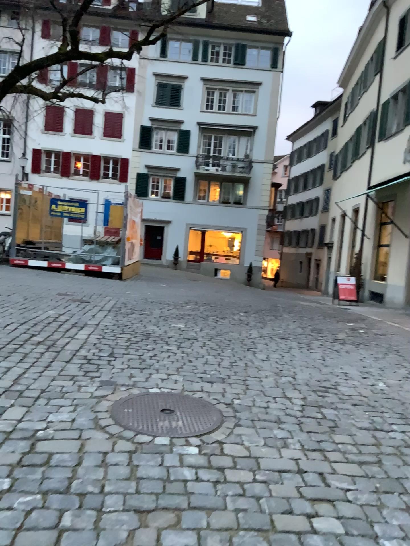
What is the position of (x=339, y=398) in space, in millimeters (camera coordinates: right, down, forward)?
(1127, 1099, 3766)

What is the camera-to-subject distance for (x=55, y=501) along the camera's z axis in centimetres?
205

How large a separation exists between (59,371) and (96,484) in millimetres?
1774

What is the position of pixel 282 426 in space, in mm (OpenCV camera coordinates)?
(527, 1083, 3066)

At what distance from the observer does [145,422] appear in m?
2.91

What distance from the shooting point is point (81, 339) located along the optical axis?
489 centimetres

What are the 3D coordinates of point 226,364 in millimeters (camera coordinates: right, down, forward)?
(221, 977, 4516)

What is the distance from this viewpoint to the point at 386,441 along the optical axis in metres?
3.01

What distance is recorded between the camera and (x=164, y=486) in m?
2.22

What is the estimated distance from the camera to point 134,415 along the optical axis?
9.84 feet

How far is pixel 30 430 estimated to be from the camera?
2707 mm

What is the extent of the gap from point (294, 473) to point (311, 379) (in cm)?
186

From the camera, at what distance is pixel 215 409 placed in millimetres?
3242

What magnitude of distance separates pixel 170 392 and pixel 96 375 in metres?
0.70

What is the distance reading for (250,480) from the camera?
7.70ft
